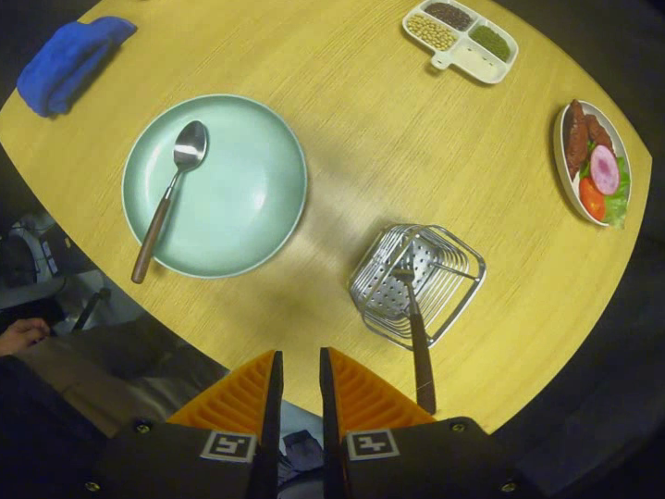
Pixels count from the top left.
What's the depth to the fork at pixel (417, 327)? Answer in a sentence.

The fork at pixel (417, 327) sits about 0.226 m away.

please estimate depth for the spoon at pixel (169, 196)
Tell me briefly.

Close to 0.272 m.

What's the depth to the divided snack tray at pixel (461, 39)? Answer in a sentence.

I'd estimate 0.277 m.

